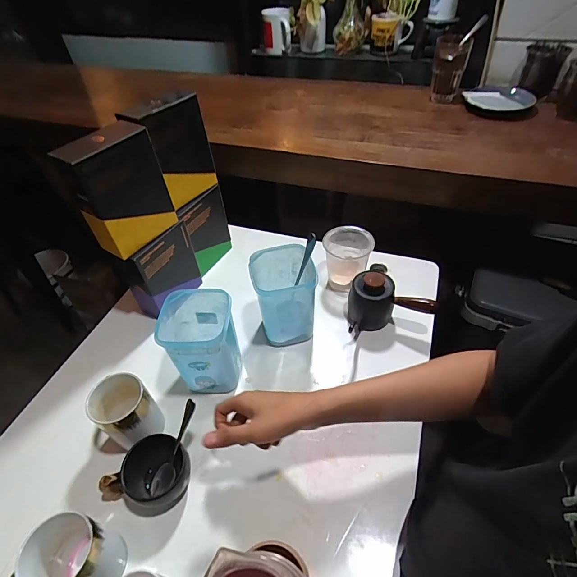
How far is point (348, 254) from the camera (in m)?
0.664
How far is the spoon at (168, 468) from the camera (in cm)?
46.9
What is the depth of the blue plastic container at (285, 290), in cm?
60.4
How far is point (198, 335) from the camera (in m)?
0.502
